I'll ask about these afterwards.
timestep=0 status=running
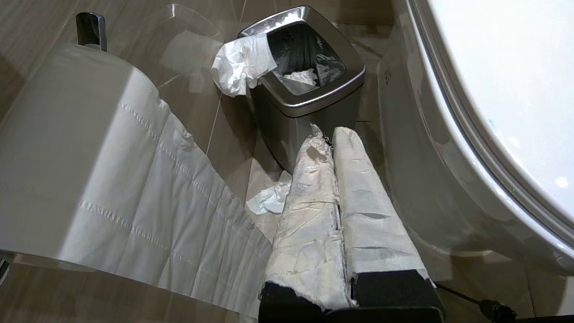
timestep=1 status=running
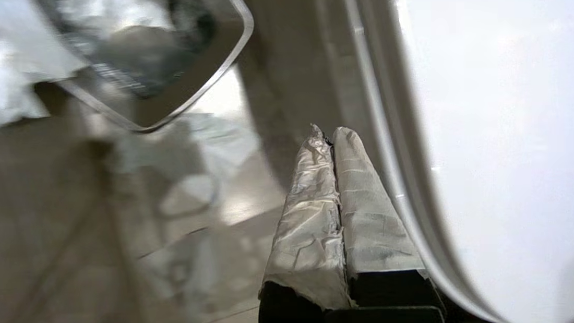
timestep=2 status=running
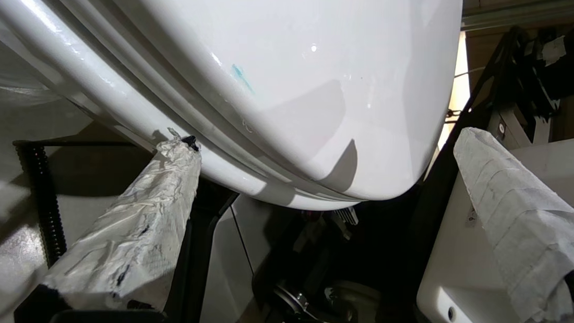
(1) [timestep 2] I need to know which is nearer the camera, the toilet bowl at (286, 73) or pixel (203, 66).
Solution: pixel (203, 66)
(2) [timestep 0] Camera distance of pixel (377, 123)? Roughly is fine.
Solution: 888 mm
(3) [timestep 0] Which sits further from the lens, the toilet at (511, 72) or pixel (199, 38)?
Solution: pixel (199, 38)
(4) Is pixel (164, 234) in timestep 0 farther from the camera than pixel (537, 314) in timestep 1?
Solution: no
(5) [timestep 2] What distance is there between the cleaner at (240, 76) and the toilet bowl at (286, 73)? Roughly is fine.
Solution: 24 mm
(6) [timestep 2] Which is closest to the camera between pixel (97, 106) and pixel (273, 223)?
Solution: pixel (97, 106)
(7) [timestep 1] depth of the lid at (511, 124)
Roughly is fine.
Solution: 273 mm
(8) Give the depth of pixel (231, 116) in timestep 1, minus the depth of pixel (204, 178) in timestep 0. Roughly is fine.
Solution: 398 mm
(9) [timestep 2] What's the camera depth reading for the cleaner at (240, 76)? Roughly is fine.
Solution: 115 mm
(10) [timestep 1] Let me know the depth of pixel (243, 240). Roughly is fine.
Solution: 679 mm
